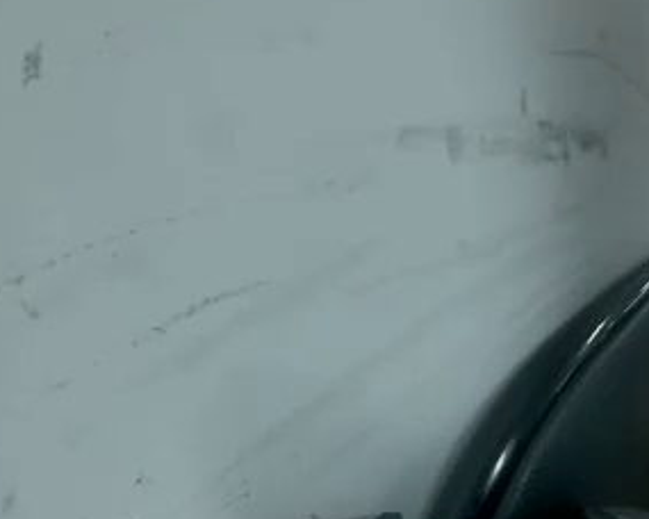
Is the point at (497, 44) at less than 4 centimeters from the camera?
no

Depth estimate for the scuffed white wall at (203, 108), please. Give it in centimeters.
6.9 centimeters

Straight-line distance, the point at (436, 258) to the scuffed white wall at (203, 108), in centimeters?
6.3 centimeters

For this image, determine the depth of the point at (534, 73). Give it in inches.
3.7 inches

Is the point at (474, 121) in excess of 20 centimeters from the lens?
no

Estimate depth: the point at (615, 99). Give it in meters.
0.112 meters

